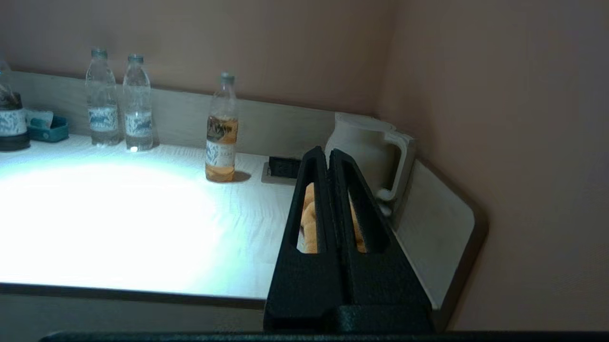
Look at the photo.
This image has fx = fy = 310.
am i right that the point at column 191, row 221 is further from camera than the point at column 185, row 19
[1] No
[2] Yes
1
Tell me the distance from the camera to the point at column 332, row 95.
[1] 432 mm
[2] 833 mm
2
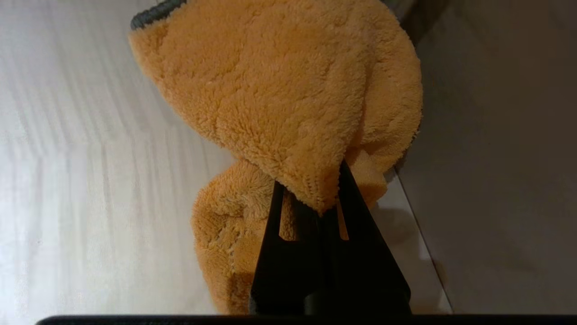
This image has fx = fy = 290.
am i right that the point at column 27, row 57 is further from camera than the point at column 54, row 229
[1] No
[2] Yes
2
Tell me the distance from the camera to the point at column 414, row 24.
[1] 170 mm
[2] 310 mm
1
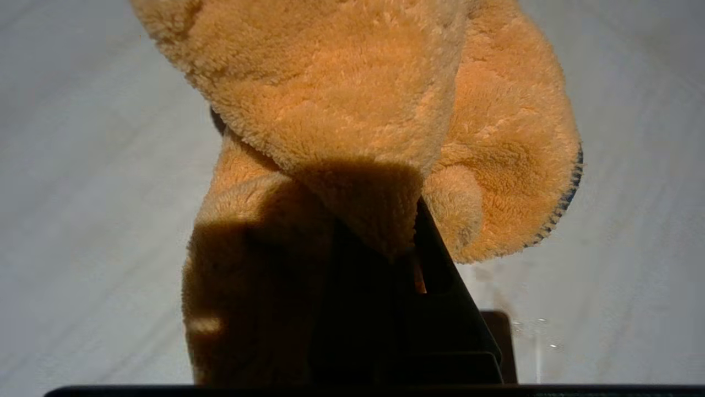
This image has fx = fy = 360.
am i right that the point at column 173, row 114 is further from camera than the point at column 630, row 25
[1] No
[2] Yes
1
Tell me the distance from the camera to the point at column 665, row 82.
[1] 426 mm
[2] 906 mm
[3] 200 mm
3
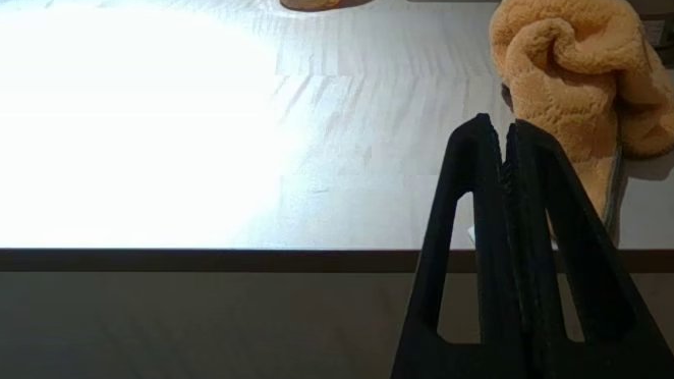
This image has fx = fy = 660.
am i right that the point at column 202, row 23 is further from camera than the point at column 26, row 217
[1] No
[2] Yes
2
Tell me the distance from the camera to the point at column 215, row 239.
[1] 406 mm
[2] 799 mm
1
